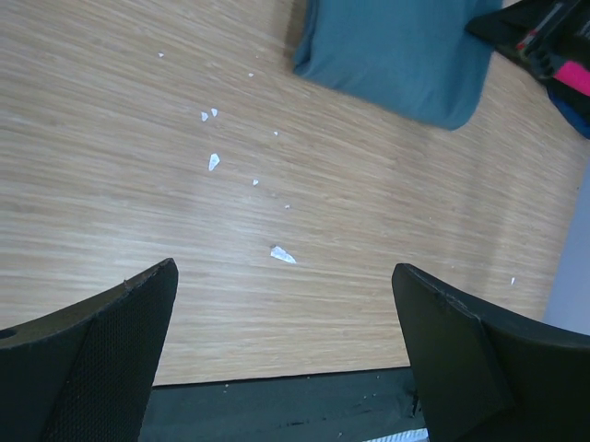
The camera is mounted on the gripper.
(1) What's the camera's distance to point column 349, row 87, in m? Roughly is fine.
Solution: 0.39 meters
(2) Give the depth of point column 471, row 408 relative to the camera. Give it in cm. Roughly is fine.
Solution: 9 centimeters
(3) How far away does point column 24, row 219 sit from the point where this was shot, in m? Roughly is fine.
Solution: 0.27 meters
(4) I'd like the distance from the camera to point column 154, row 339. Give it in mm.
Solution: 120 millimeters
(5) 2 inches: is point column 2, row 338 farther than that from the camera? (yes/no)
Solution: Yes
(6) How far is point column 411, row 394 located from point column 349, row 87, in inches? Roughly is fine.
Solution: 18 inches
